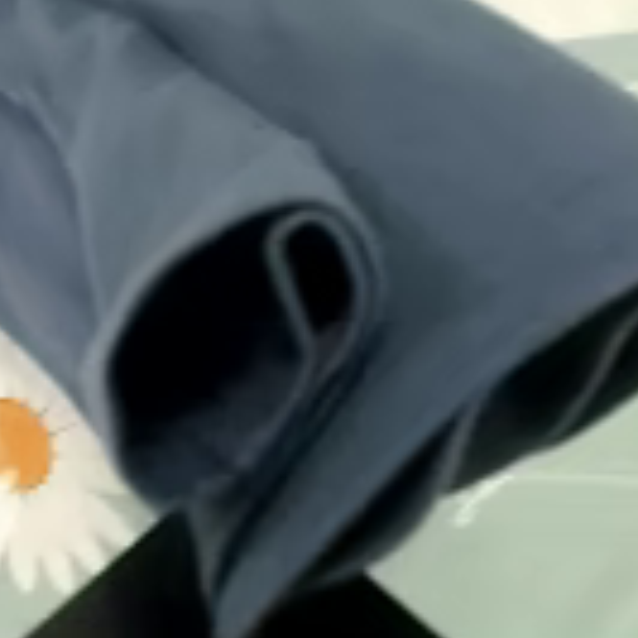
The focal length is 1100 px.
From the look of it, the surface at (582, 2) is 13.0 inches from the camera.
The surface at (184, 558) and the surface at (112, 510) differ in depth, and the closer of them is the surface at (184, 558).
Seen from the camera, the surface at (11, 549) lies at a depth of 17.8 inches.
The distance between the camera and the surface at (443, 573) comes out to 15.2 inches.
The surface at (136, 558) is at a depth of 6.3 inches.
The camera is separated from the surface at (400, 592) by 15.5 inches.
